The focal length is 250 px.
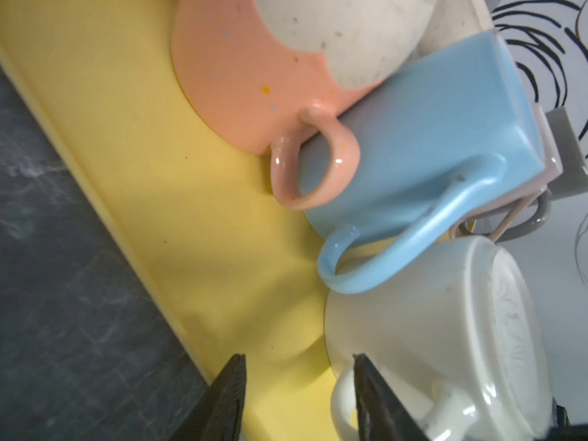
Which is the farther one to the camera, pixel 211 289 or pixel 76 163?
pixel 211 289

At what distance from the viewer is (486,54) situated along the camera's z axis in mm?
88

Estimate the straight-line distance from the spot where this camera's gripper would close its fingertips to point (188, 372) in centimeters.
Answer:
4.5

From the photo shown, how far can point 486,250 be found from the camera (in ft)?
0.35

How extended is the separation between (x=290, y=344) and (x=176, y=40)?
146mm

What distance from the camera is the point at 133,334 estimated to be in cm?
9.3

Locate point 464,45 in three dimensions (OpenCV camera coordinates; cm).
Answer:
(6.7, -6.4, 9.6)

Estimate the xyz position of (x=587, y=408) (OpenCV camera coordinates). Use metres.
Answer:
(0.478, 0.286, 0.383)

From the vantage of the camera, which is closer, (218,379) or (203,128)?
(218,379)

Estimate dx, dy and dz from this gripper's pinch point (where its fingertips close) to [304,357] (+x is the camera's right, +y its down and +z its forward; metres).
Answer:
(0.004, 0.016, 0.037)

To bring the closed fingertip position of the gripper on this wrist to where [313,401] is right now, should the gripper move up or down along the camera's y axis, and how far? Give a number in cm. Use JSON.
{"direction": "down", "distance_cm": 3.6}

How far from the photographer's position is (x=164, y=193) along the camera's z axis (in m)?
0.11

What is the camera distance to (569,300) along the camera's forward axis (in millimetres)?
374

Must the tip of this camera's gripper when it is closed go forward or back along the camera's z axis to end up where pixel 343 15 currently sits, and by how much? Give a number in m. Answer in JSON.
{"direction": "back", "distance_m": 0.019}

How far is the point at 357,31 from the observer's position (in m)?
0.08

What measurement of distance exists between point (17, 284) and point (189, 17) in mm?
107

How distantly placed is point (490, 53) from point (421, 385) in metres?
0.12

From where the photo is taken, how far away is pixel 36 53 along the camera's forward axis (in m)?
0.09

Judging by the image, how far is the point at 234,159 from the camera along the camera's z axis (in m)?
0.13

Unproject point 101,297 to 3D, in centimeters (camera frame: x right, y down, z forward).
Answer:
(-6.9, 2.6, 9.0)

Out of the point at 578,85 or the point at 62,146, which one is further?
the point at 578,85

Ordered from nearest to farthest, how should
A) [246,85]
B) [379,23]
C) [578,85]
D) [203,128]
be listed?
[379,23], [246,85], [203,128], [578,85]

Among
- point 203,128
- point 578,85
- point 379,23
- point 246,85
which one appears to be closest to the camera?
point 379,23

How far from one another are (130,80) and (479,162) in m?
0.15

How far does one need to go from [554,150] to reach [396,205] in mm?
162

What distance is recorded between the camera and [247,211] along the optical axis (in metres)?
0.13

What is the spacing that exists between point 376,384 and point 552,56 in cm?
53.0
